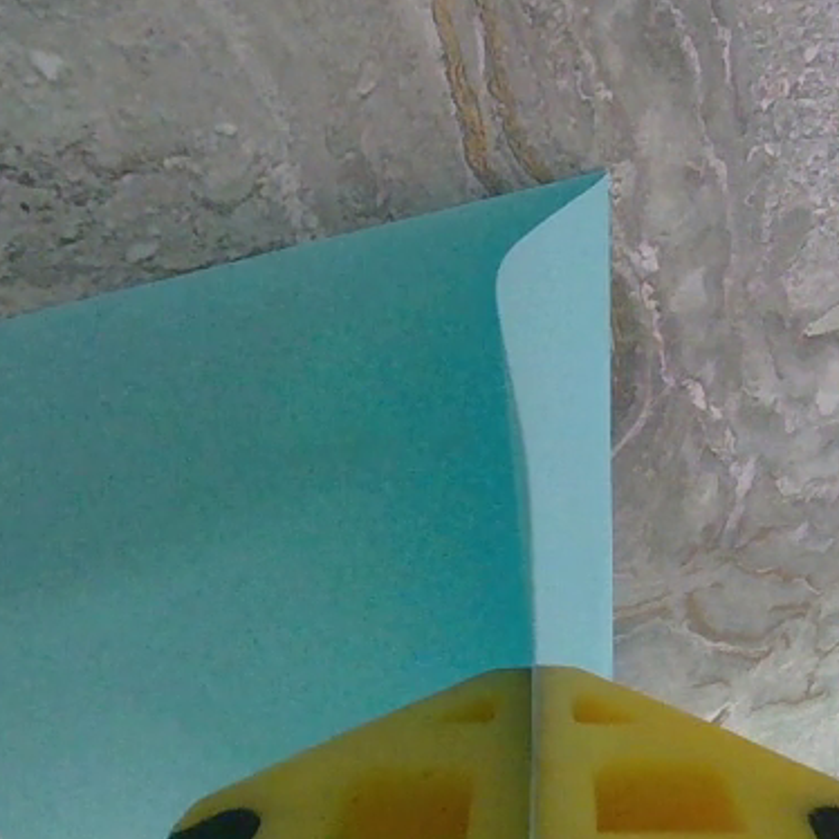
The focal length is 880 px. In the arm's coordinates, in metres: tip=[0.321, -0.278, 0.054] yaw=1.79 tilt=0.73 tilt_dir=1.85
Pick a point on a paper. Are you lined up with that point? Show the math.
Paper: pixel (194, 521)
Going straight down, the gripper lands at: (350, 571)
Offset right in the image ≈ -0.019 m
Offset up in the image ≈ 0.016 m
Image right, in the arm's axes = (cos(yaw), sin(yaw)) = (cos(1.79), sin(1.79)) = (-0.217, 0.976)
Image up, in the arm's axes = (-sin(yaw), cos(yaw)) = (-0.976, -0.217)
Move = offset right · image right + offset up · image up = -0.019 · (-0.217, 0.976) + 0.016 · (-0.976, -0.217) = (-0.011, -0.022) m
Goal = tip + move = (0.321, -0.278) + (-0.011, -0.022) = (0.310, -0.300) m
Length of the move = √((-0.011)² + (-0.022)²) = 0.025 m
Lined up (within 0.02 m)? 0.025 ≥ 0.02, so no
